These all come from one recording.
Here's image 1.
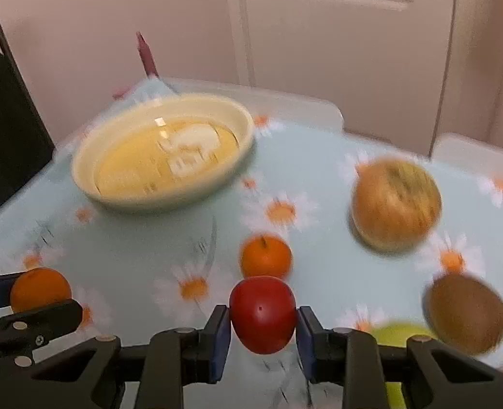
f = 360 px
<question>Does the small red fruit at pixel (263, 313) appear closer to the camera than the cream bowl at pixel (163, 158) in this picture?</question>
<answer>Yes.</answer>
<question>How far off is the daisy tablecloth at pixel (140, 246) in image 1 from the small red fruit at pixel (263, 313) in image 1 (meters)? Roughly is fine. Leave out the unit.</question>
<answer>0.20</answer>
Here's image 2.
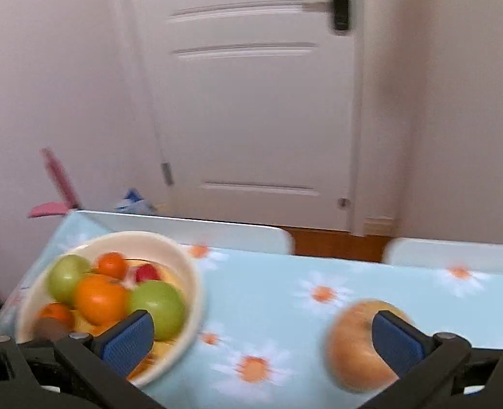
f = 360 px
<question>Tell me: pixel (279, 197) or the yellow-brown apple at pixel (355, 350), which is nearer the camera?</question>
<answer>yellow-brown apple at pixel (355, 350)</answer>
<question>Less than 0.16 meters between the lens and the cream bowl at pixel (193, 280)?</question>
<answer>No.</answer>
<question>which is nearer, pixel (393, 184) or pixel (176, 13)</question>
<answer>pixel (176, 13)</answer>
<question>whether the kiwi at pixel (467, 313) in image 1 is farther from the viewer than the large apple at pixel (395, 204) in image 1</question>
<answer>No.</answer>
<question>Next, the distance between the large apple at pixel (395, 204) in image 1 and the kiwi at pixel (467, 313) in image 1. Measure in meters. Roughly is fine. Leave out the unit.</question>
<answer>0.09</answer>
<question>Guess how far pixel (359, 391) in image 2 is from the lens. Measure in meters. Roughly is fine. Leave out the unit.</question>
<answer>0.26</answer>
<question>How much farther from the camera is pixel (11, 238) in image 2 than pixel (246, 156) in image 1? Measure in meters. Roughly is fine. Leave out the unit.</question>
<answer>0.40</answer>
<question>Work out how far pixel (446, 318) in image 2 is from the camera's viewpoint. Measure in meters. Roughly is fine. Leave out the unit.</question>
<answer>0.30</answer>
